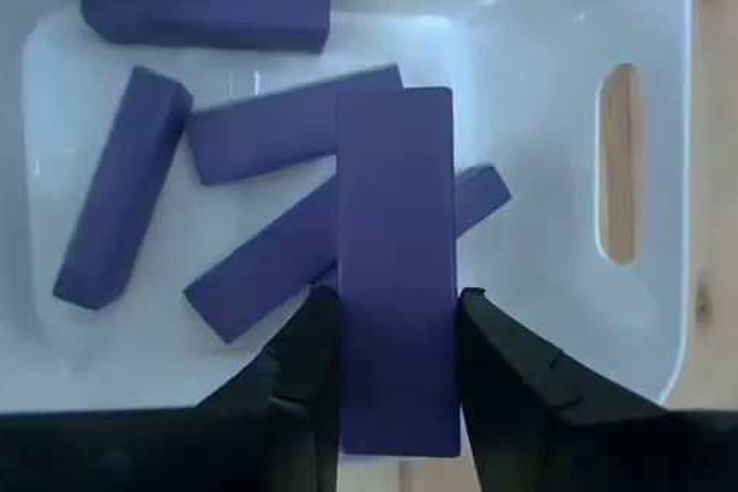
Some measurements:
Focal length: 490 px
Operator: What is the longest dimension of the block located at (158, 101)?
Robot: 7.4 cm
Operator: Who's farther from the camera here, the white plastic bin or the block located at (158, 101)?
Robot: The white plastic bin
